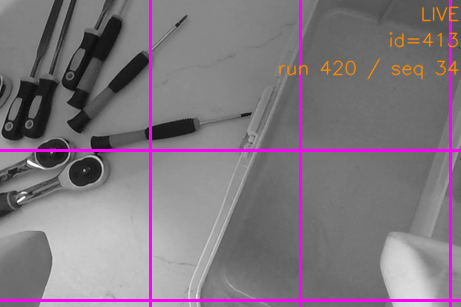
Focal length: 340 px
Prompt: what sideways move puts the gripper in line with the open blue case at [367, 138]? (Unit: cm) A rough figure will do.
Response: right: 12 cm

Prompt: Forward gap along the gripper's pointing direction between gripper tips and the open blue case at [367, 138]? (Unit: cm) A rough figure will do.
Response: 16 cm

